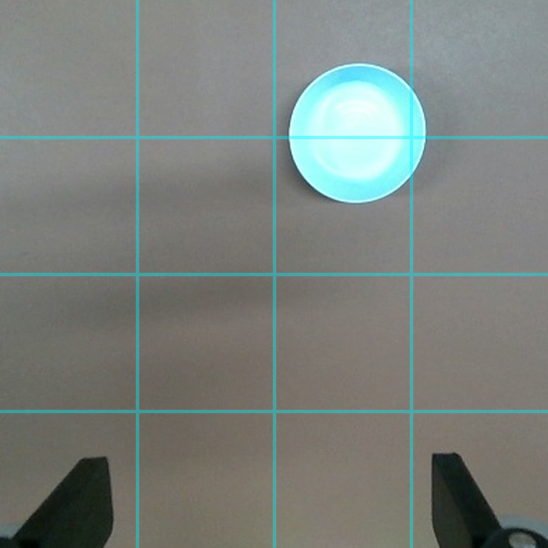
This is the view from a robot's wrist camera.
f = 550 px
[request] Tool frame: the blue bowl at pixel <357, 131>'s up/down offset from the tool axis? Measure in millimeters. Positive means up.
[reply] 144
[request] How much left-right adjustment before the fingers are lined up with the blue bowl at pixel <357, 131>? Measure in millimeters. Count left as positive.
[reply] -61
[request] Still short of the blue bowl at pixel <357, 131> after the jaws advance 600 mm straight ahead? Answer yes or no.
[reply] No
